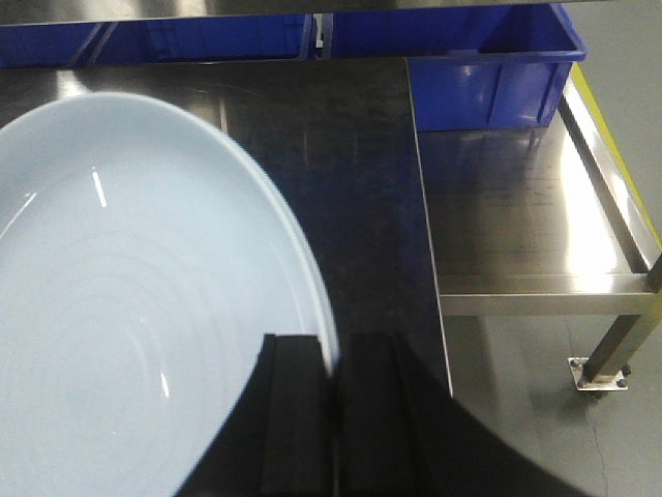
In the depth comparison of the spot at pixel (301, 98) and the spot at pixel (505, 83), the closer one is the spot at pixel (301, 98).
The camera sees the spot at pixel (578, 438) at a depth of 105.4 centimetres.
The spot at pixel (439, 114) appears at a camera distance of 108.1 centimetres.
